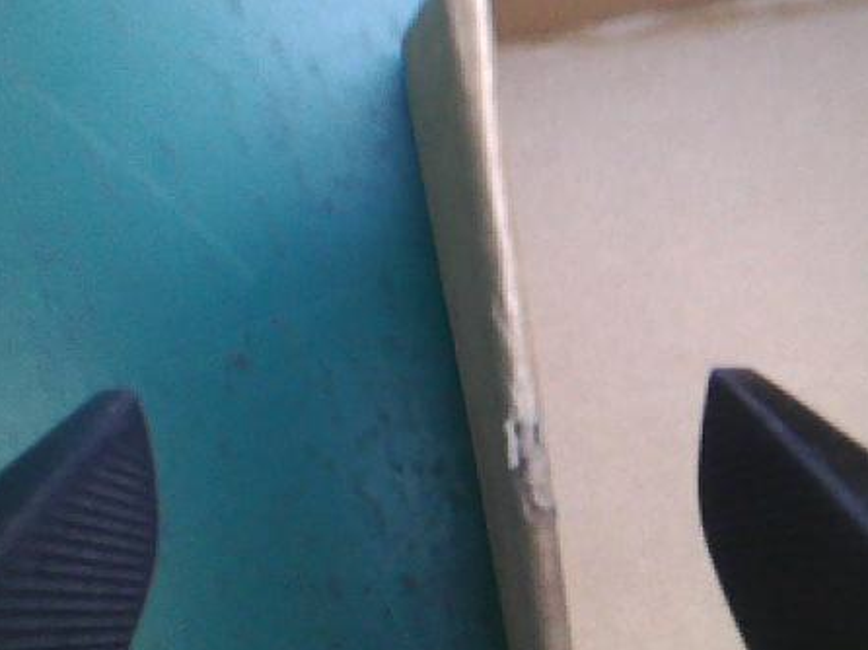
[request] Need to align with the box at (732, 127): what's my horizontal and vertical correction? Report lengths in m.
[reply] right 0.071 and up 0.009
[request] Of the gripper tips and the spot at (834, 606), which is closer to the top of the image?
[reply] the gripper tips
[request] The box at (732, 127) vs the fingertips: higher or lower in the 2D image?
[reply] higher
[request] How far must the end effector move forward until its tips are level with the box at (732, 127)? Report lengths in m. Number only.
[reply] 0.110
